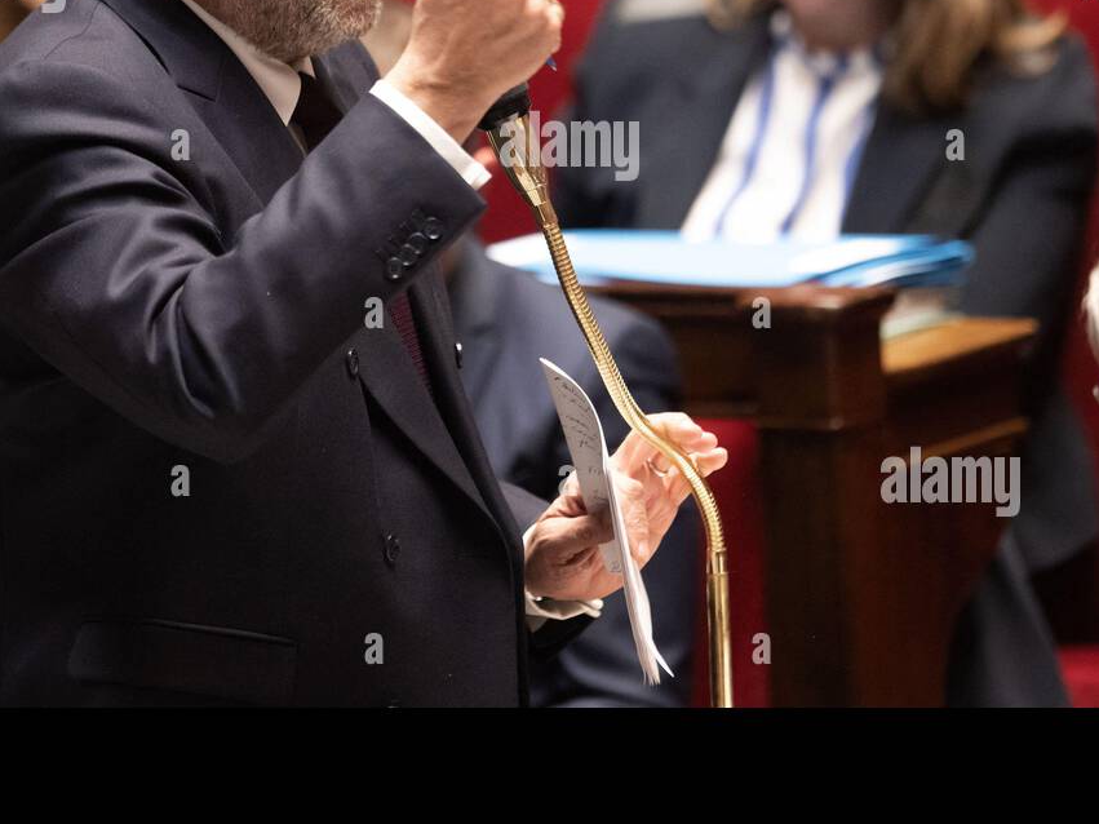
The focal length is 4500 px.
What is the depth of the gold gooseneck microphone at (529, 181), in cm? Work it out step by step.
Edges: (493, 101), (733, 706)
Actual size across the line of sight ~ 34.1 cm
Size in the image = sqrt((733 - 493)**2 + (706 - 101)**2) = 651 px
Distance = focal length * actual size / size in the image = 4500 * 34.1 / 651 = 235.7 cm
